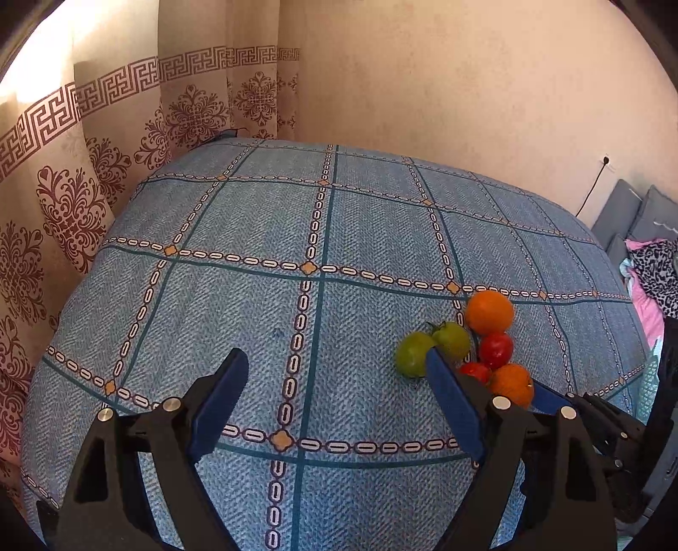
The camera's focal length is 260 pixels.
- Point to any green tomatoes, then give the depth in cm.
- x=414, y=354, 14.9 centimetres
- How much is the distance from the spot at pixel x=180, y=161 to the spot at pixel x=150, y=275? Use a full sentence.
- The straight-line distance between the spot at pixel x=180, y=161 and the spot at pixel x=150, y=275 is 22.3 centimetres.
